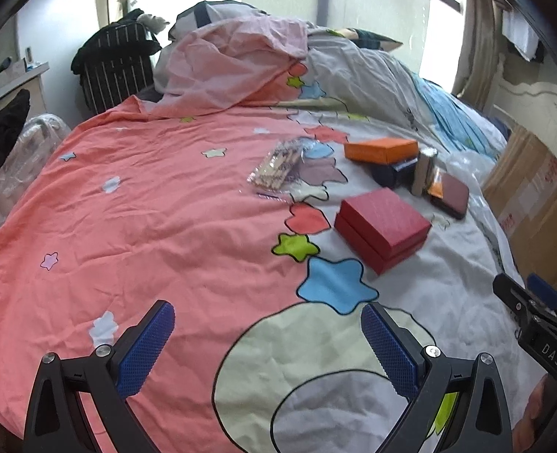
**Question:** Based on this photo, what's the distance between point (360, 305) and the bedspread @ (165, 225), in cm? No need to be exact. Digits only.
**Answer:** 19

**Question:** Estimate the distance that separates point (327, 80) and point (249, 335). Give it in cm. No need to be exact. Digits only.
**Answer:** 51

**Question:** Quick one: depth of the bedspread @ (165, 225), in cm? No need to be exact. Digits only.
**Answer:** 20

**Question:** Looking at this photo, what's the depth of point (359, 224), in cm? No need to be exact. Digits only.
**Answer:** 18

**Question:** What's the camera depth reading for point (285, 212), in cm? No need to be exact. Digits only.
**Answer:** 23

